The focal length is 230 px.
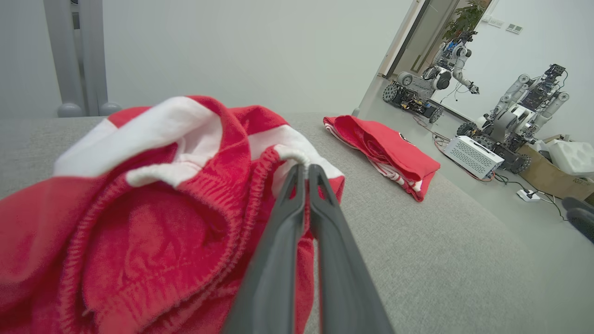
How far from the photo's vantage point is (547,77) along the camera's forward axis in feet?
6.164

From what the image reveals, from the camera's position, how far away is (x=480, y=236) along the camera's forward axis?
318 millimetres

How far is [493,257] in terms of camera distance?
0.957 feet

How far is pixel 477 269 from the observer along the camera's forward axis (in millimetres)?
257

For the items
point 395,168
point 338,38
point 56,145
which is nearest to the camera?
point 56,145

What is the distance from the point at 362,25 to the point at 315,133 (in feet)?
2.031

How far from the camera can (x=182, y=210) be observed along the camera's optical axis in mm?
94

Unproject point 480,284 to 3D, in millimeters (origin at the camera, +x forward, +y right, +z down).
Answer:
(240, 203, 139)

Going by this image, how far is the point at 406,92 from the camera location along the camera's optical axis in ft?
8.446

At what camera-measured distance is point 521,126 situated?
1.930 meters

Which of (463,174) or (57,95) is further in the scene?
(463,174)

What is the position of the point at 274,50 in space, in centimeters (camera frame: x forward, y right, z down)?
(64.5, -6.5, -31.2)

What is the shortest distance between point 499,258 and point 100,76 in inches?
29.80

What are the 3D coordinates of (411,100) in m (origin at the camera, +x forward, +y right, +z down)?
(2.568, 1.314, -0.672)

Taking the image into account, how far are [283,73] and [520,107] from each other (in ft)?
8.055

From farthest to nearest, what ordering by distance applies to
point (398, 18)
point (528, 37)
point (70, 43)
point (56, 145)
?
point (528, 37) → point (398, 18) → point (70, 43) → point (56, 145)

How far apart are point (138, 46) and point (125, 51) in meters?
0.026

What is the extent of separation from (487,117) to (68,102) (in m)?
3.000

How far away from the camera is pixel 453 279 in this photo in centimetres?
22.7

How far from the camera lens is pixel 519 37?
106.19 inches

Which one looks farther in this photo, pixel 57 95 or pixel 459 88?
pixel 459 88

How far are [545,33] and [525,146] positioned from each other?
5.596 ft

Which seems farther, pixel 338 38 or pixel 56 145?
pixel 338 38
